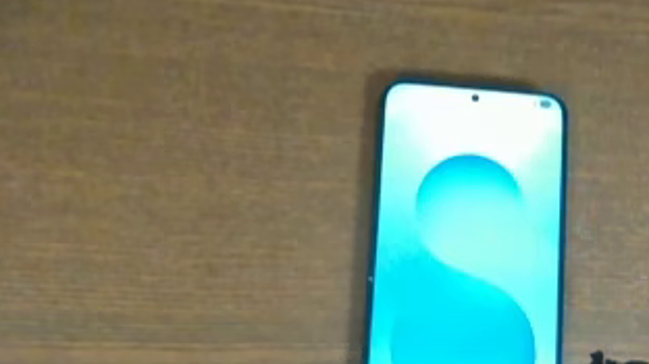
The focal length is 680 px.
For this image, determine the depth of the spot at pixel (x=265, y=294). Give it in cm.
26.6
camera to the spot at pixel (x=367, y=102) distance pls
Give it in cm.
27.9
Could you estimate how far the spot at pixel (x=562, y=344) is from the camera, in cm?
26.7
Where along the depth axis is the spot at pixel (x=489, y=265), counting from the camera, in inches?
10.5
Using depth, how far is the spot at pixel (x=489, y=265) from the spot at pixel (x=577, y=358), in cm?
5.3
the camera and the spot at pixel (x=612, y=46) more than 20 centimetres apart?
yes
